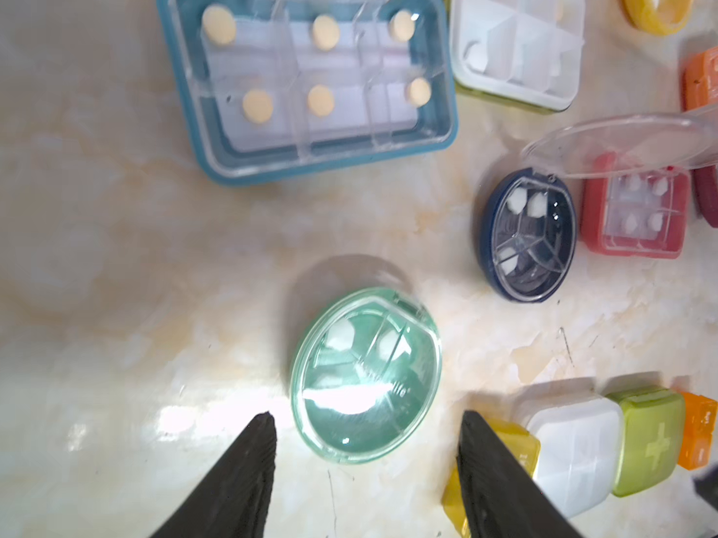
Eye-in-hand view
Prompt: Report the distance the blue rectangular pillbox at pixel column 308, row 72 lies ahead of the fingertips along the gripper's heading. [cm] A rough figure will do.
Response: Around 8 cm

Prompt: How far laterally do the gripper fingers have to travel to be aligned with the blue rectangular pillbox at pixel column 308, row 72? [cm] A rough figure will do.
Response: Left: 2 cm

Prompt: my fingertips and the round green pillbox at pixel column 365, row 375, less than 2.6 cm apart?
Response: No

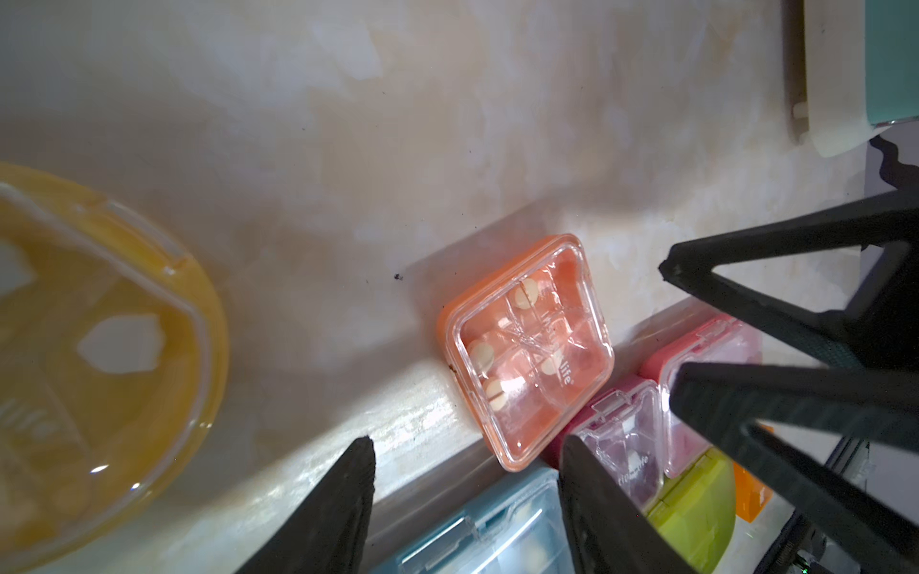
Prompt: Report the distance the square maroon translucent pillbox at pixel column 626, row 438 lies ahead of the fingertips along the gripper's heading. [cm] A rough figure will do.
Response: Around 5 cm

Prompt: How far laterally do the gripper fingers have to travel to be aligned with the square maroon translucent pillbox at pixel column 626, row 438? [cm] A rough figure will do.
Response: Right: 8 cm

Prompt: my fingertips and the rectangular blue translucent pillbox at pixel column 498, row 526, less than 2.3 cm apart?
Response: No

